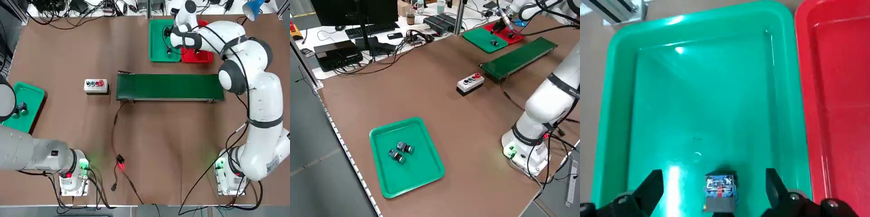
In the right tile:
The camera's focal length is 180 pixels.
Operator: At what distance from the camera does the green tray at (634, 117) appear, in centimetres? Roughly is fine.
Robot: About 26 centimetres
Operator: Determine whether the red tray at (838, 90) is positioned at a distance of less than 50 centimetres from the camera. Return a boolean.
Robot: True
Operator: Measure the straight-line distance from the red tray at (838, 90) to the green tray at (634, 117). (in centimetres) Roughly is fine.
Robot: About 28 centimetres
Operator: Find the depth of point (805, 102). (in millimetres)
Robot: About 188 millimetres
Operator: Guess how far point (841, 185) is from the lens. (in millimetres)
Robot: About 192 millimetres
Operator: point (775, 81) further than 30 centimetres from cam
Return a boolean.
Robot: False
